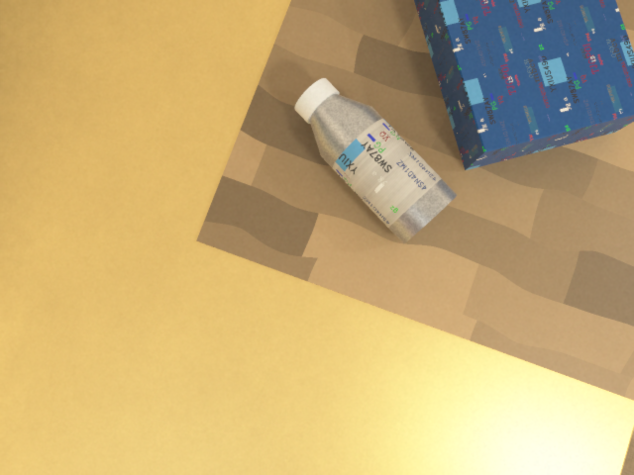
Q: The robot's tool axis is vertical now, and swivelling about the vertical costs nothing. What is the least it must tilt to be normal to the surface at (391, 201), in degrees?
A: 39
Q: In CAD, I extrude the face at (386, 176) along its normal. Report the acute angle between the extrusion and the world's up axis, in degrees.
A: 17
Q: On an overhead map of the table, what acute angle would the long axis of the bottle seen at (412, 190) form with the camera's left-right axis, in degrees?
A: 47
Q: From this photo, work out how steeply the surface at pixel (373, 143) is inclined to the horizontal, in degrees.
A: 4
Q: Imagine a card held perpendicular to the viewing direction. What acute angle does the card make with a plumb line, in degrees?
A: 83
